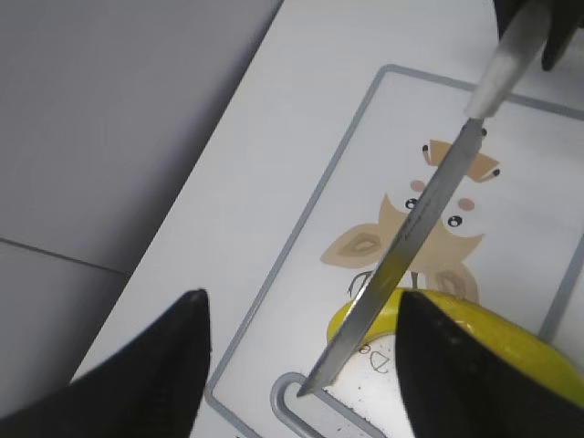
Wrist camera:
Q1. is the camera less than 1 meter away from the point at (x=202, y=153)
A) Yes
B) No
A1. A) Yes

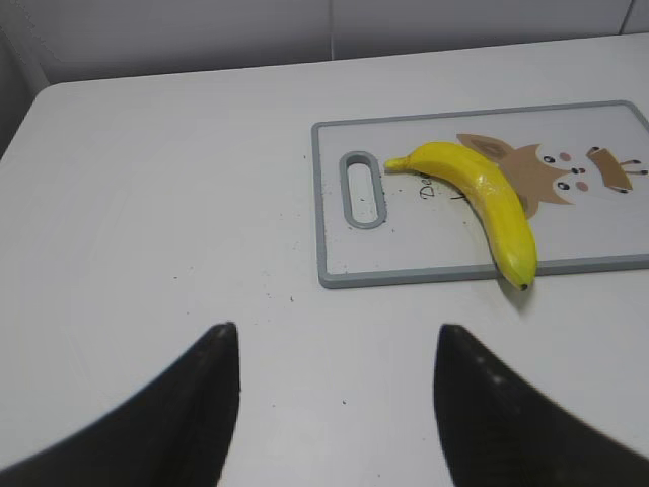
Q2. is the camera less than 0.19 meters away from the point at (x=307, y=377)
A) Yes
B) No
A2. B) No

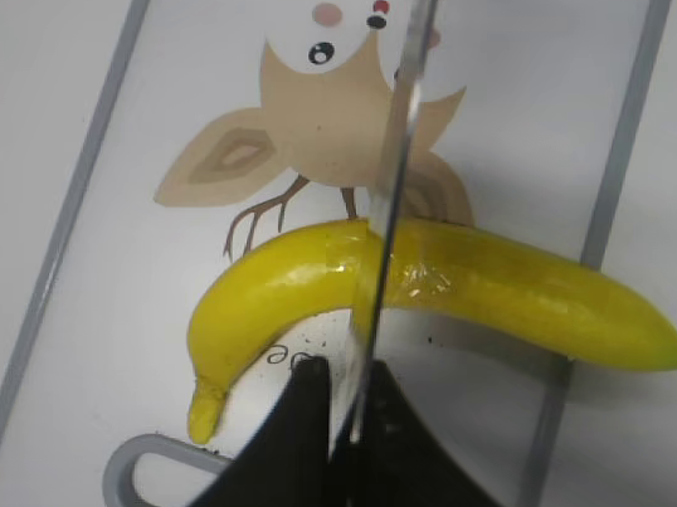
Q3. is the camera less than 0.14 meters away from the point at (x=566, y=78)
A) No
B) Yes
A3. A) No

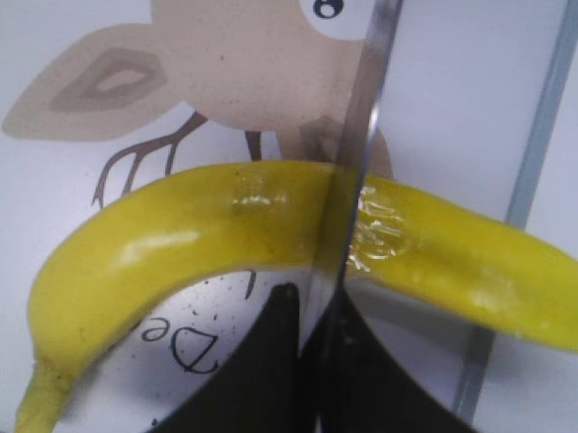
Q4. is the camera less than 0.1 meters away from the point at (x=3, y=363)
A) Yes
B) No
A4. B) No

